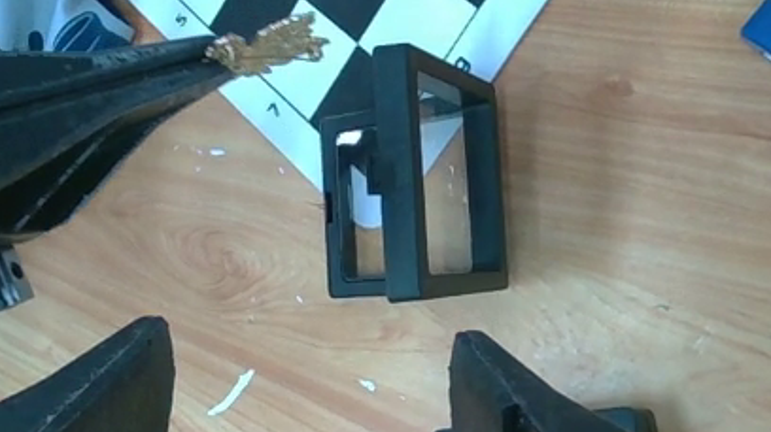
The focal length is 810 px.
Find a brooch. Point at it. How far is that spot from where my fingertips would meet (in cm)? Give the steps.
Where the fingertips would meet: pixel (307, 339), depth ≈ 14.9 cm
Brooch: pixel (267, 44), depth ≈ 24.2 cm
Ahead = object depth − fingertip depth = 24.2 − 14.9 = 9.3 cm
Right of the fingertips ≈ -1.6 cm
Down from the fingertips ≈ -7.7 cm
Total distance = √(ahead² + right² + down²) = √(9.3² + (-1.6)² + (-7.7)²) = 12.2 cm
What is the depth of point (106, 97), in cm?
22.0
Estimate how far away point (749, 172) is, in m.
0.237
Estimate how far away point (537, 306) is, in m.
0.274
